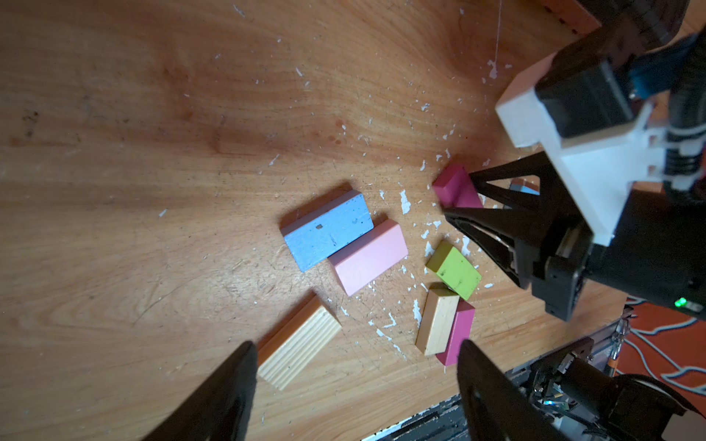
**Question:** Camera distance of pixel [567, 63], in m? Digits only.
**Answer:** 0.107

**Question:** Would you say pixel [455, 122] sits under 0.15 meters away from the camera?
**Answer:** No.

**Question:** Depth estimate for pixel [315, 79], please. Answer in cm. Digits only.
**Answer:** 15.4

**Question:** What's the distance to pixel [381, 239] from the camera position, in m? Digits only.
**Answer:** 0.189

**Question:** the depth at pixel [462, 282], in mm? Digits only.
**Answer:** 241

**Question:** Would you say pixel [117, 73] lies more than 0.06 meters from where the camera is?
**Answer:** Yes.

